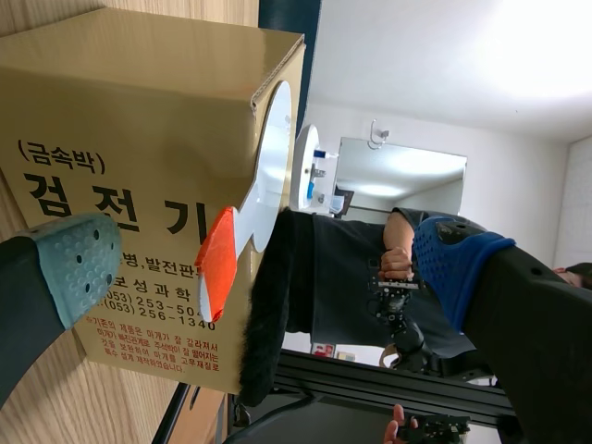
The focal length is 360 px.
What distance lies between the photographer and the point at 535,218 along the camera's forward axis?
261.6cm

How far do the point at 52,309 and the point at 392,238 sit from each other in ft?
3.05

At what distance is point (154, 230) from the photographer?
0.15 metres

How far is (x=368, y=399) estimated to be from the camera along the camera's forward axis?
817 millimetres

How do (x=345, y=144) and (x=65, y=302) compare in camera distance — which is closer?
(x=65, y=302)

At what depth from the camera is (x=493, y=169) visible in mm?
2662

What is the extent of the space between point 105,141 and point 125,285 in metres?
0.08

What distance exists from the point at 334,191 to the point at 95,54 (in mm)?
2626

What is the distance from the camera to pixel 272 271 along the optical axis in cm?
17.2

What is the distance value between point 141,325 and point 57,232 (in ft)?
0.41

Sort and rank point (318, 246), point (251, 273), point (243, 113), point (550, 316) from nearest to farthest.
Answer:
point (550, 316) → point (243, 113) → point (251, 273) → point (318, 246)

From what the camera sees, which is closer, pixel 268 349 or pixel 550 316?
pixel 550 316

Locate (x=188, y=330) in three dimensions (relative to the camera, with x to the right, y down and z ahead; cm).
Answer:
(-5.8, 5.7, 18.5)

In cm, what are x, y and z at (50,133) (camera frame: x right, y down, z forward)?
(-8.9, -3.1, 12.7)

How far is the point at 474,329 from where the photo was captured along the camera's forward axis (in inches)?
3.57

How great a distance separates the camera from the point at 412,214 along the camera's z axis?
0.97 metres

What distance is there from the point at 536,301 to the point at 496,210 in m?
2.93

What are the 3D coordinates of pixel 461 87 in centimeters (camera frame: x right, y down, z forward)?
(95.7, -79.5, 215.5)

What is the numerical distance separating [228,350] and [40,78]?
141 millimetres

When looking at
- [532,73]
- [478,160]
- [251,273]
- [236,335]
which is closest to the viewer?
[251,273]

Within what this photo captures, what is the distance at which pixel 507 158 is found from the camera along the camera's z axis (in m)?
2.65

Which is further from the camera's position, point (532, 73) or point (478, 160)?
point (478, 160)

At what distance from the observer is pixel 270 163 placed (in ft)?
0.45
